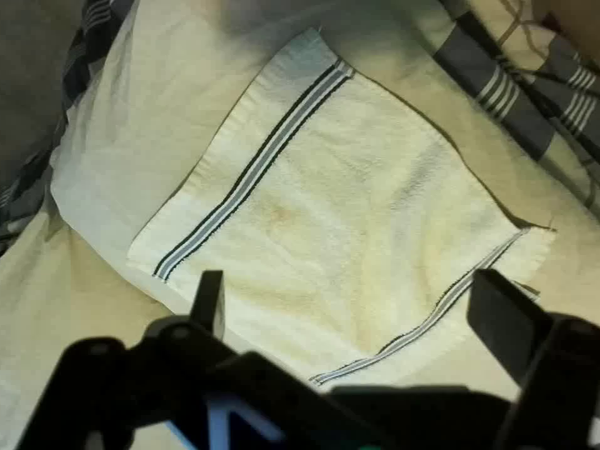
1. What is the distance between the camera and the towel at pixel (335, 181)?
38.7 centimeters.
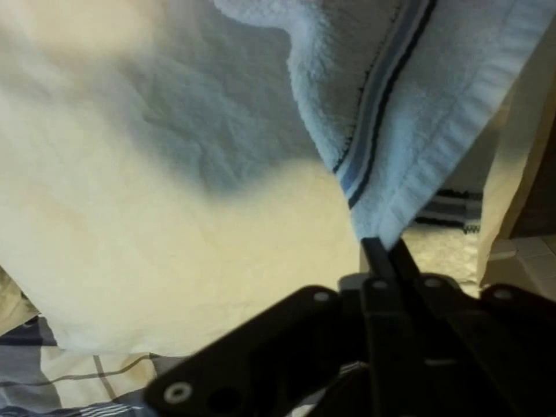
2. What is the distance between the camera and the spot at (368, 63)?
17.4 centimeters.
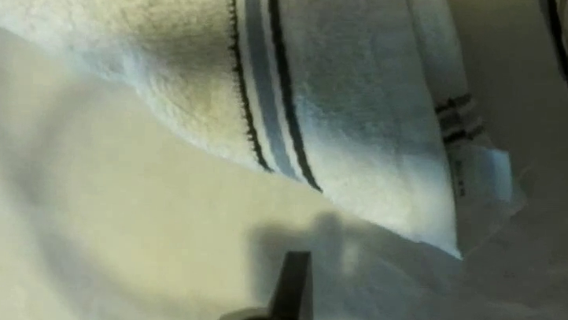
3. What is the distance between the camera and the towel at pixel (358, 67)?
18.2 centimeters.
